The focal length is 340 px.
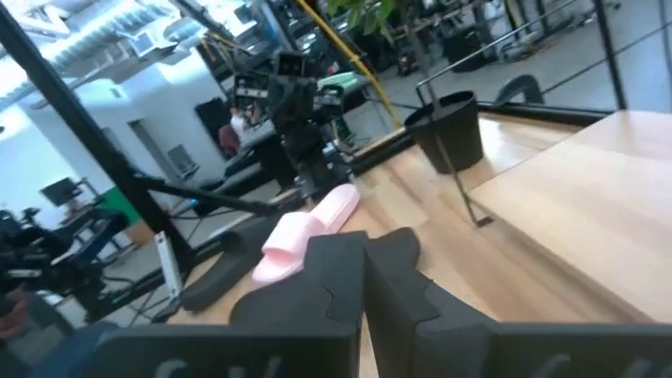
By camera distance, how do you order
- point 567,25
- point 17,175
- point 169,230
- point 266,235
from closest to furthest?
1. point 266,235
2. point 169,230
3. point 567,25
4. point 17,175

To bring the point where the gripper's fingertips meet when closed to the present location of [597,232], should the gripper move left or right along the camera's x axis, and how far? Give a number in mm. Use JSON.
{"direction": "right", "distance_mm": 193}

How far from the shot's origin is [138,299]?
0.788 metres

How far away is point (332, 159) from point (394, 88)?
432.7cm

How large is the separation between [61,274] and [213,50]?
507.4 cm

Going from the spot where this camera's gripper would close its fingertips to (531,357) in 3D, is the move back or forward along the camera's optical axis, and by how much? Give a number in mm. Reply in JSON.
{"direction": "back", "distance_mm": 72}

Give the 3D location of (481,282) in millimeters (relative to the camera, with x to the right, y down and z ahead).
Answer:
(142, 87, 328)

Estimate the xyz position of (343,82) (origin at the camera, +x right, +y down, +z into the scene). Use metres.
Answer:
(0.031, -0.336, 1.048)

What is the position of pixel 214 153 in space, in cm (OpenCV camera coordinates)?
(-188.0, -60.4, 540.8)

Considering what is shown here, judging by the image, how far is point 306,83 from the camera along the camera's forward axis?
1.872 ft

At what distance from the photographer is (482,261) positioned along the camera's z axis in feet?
1.150

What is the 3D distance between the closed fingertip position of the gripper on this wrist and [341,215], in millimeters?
480

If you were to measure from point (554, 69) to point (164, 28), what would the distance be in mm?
5087

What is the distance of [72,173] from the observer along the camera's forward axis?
458.3 cm

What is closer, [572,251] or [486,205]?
[572,251]

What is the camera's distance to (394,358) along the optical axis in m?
0.073

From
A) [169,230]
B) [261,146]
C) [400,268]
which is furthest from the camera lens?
[261,146]

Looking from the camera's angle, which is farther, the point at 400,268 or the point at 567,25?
the point at 567,25

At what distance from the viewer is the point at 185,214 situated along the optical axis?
2.589ft

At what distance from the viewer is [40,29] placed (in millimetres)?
3706

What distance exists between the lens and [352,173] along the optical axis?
75.1cm

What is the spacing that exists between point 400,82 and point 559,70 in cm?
202.2

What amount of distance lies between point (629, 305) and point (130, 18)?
5.641 meters

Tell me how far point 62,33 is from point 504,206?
525.1 centimetres

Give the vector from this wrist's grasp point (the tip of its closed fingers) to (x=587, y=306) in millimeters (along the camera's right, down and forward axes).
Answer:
(182, 68, 148)

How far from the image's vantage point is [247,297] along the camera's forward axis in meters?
0.448
